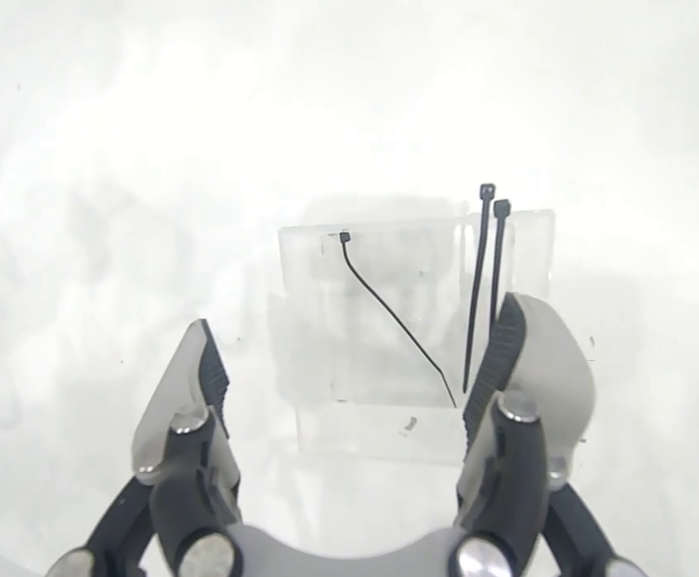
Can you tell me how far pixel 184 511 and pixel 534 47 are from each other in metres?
0.187

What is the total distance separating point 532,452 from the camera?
72 millimetres

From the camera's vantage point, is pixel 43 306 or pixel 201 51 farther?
pixel 43 306

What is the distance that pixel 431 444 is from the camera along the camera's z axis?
173 mm

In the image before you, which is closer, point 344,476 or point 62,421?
point 344,476

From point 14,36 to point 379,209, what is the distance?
0.673 ft

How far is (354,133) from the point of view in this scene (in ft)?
0.535

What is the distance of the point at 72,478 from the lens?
22.2 cm

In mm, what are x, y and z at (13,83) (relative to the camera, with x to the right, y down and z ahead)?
(-173, -105, 194)

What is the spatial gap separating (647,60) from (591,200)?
0.050m

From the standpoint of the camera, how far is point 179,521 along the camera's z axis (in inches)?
2.57

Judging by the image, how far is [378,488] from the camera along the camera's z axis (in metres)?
0.182

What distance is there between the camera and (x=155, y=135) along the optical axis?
7.17 inches

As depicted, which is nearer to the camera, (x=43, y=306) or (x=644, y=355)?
(x=644, y=355)

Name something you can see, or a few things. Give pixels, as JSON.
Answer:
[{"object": "clear tray", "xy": [534, 227]}]

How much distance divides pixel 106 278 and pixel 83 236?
25 millimetres

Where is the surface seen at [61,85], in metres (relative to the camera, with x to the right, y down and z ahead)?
(-0.144, -0.101, 0.189)

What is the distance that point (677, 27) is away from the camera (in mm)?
136
